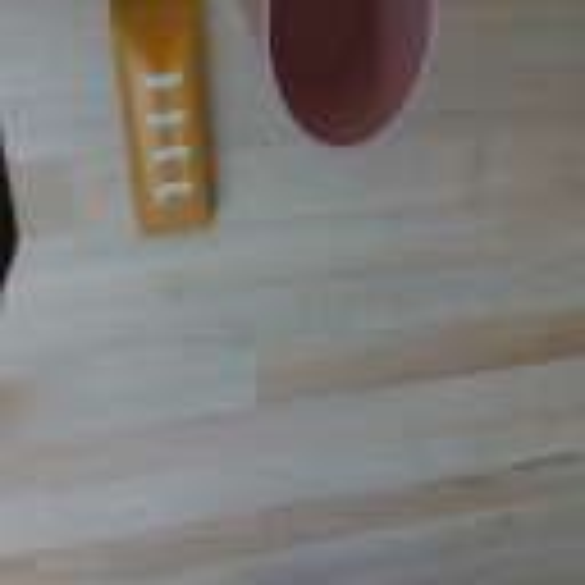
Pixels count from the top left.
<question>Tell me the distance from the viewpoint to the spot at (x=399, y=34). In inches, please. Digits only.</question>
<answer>11.2</answer>
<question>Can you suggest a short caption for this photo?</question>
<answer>An orange-brown object and a pink container on a pale wooden surface.</answer>
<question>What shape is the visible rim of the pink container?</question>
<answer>The part of its rim that I can see is a rounded, U-shaped curve.</answer>
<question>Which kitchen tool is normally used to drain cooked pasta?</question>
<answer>A colander</answer>
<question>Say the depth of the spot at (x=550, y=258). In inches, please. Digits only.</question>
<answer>16.8</answer>
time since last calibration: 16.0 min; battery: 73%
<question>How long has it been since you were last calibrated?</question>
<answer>It has been 16.0 minutes since my last calibration.</answer>
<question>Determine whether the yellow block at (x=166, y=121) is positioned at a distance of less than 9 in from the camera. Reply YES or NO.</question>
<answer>NO</answer>
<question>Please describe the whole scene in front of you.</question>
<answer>I see a pale wooden surface made of joined strips, most of it empty. Near the top are a long orange-brown object with four light marks on it and an open pink container that is partly out of view. Something dark just shows at the left edge.</answer>
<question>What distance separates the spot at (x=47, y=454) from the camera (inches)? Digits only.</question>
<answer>15.5</answer>
